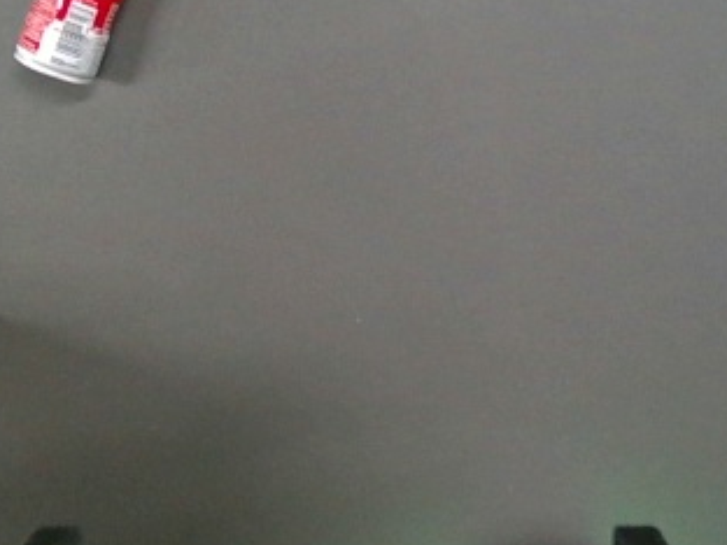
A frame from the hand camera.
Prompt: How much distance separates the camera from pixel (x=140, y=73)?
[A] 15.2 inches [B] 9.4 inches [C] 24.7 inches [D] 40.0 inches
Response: [C] 24.7 inches

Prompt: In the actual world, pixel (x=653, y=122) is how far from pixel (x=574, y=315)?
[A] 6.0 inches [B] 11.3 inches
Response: [A] 6.0 inches

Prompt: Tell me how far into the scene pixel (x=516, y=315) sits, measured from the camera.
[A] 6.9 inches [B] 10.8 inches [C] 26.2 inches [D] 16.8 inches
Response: [C] 26.2 inches

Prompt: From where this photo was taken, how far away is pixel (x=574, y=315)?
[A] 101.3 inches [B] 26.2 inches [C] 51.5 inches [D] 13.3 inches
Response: [B] 26.2 inches

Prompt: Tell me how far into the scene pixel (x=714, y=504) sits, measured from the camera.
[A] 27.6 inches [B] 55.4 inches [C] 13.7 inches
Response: [A] 27.6 inches

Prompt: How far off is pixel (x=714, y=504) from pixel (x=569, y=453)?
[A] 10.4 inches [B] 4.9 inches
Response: [B] 4.9 inches

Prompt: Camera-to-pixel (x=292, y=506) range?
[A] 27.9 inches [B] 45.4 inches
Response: [A] 27.9 inches

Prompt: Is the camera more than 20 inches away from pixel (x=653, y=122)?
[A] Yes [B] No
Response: [A] Yes

